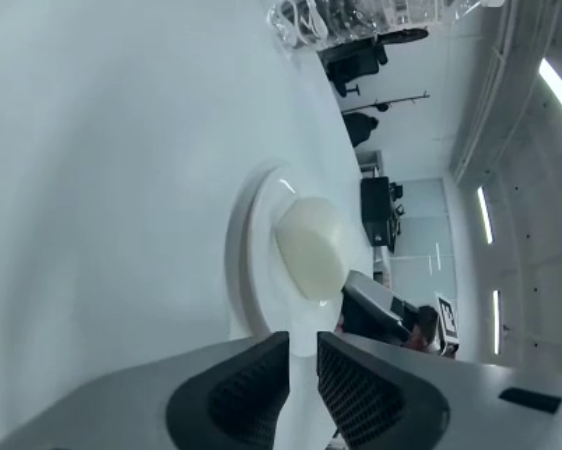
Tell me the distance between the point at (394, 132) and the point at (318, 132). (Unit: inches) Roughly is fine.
They're about 177 in apart.
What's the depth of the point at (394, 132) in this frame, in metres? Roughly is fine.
Estimated at 3.71 m.
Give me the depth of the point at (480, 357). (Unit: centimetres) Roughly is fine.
That's 276 cm.
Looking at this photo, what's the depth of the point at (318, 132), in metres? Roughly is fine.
About 0.25 m from the camera.
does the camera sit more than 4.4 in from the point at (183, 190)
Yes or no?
no
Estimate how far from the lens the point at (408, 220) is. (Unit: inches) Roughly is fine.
I'd estimate 177 in.
